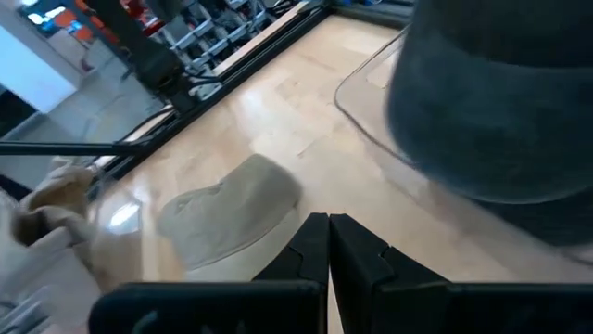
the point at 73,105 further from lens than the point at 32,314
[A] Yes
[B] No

A

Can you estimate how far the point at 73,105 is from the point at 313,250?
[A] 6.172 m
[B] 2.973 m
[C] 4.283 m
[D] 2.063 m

A

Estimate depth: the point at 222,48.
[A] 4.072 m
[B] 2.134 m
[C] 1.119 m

B

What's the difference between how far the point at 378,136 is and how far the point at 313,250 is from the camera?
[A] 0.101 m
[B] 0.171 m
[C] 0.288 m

C

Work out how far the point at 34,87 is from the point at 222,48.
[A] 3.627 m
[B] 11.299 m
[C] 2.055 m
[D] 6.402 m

A

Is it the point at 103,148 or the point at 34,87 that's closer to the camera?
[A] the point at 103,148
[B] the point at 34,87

A

